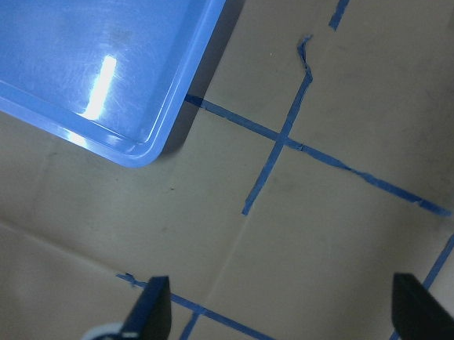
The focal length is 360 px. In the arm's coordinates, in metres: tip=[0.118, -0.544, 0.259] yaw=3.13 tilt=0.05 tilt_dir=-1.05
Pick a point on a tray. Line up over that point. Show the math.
Tray: at (118, 81)
Going straight down, the gripper lands at: (269, 185)
Error right in the picture ≈ -0.167 m
Error up in the picture ≈ 0.124 m
Picture right, in the arm's axes = (cos(yaw), sin(yaw)) = (cos(3.13), sin(3.13)) = (-1.000, 0.012)
Picture up, in the arm's axes = (-sin(yaw), cos(yaw)) = (-0.012, -1.000)
Move = error right * picture right + error up * picture up = -0.167 * (-1.000, 0.012) + 0.124 * (-0.012, -1.000) = (0.166, -0.126) m
New position = tip + move = (0.118, -0.544) + (0.166, -0.126) = (0.284, -0.670) m
Length of the move = sqrt(0.166^2 + (-0.126)^2) = 0.208 m
Already lined up (within 0.02 m)? 0.208 >= 0.02, so no
